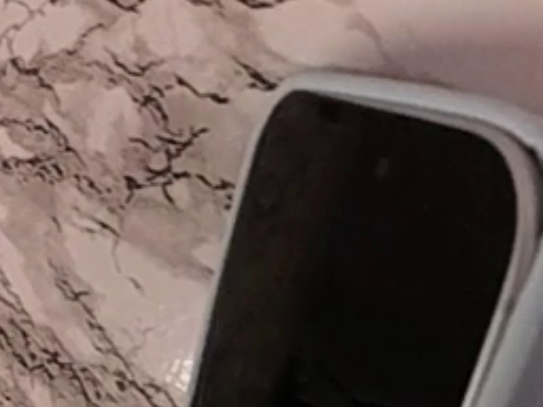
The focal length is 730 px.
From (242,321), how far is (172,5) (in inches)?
2.94

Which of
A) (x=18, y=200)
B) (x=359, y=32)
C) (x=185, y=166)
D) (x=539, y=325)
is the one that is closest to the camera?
(x=539, y=325)

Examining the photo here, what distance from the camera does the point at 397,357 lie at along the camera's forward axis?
0.095 m

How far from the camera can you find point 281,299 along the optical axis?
0.367 ft

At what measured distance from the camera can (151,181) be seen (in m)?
0.156

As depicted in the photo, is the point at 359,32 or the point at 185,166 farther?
the point at 185,166

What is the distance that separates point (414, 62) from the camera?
0.389ft

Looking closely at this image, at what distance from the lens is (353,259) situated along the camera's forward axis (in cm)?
10.3

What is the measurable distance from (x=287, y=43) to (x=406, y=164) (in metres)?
0.047

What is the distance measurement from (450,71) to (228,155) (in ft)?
0.157

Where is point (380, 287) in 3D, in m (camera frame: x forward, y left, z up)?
(0.099, -0.015, -0.011)

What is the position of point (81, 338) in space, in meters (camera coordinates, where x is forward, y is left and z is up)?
(0.169, 0.046, -0.031)

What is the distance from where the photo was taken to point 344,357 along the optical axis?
0.102 m

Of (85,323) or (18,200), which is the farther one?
(18,200)

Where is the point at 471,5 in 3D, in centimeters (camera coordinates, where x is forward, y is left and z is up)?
(11.2, -3.2, 3.2)

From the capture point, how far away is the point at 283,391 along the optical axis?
109mm

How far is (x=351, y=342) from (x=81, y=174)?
93 millimetres

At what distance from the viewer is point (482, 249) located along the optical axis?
88mm

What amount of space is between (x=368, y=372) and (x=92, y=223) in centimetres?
9.1

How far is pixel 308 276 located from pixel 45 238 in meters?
0.094

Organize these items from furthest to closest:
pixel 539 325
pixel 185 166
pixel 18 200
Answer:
pixel 18 200, pixel 185 166, pixel 539 325

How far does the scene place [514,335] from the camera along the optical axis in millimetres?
74
